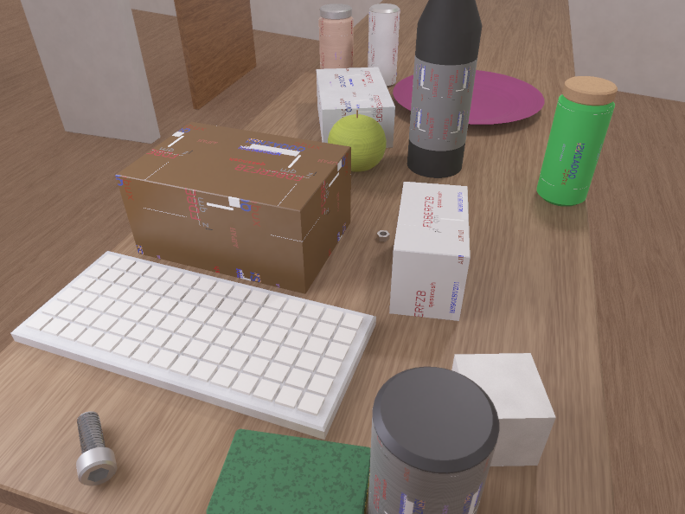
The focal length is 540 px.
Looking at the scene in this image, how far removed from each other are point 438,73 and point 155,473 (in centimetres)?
51.5

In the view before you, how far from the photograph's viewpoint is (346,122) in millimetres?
698

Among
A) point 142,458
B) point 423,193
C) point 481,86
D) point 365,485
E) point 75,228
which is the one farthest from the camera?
point 75,228

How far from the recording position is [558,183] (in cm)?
64.4

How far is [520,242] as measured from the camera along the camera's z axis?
60.5 cm

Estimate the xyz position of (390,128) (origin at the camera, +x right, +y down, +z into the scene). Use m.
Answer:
(0.069, -0.185, 0.776)

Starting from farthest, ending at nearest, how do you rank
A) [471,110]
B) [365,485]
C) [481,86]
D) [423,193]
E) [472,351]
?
[481,86]
[471,110]
[423,193]
[472,351]
[365,485]

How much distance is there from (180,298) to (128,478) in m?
0.173

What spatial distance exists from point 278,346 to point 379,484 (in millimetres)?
187

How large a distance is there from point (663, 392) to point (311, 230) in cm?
117.5

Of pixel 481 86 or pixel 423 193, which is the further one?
pixel 481 86

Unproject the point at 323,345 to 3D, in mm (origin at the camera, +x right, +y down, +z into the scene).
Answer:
(-16, 76, 460)

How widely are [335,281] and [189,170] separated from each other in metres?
0.183

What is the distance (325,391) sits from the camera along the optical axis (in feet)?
1.382

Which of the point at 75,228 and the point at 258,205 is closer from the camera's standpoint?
the point at 258,205

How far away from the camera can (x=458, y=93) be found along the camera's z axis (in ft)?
2.146

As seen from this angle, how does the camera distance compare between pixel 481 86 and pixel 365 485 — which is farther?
pixel 481 86

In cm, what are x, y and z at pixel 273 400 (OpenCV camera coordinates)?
(-5.3, 11.1, 41.9)

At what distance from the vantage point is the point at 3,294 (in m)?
1.597

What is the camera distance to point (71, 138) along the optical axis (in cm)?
245.0

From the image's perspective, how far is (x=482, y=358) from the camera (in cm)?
39.5

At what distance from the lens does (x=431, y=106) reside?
0.667m

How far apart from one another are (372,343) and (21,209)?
1.925m
